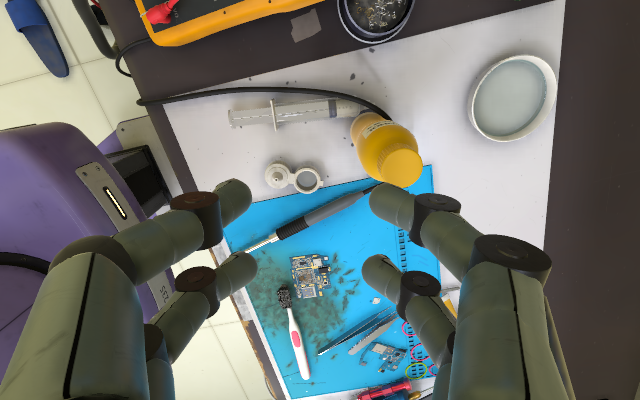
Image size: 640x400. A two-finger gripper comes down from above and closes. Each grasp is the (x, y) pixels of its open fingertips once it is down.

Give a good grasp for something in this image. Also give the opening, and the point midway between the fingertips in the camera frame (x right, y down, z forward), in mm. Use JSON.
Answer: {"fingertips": [[489, 142], [520, 51]], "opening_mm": 90, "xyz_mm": [191, -105, 305]}

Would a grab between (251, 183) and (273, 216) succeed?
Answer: No

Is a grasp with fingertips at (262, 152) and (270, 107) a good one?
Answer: No

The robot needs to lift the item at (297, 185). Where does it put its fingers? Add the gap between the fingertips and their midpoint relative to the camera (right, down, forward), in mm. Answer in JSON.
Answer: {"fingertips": [[290, 196], [298, 154]], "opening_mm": 51, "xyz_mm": [-29, -26, 330]}

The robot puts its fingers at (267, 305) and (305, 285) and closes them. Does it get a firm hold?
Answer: Yes

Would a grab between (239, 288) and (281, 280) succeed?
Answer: No

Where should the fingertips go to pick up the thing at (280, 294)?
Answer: [[272, 295], [299, 292]]

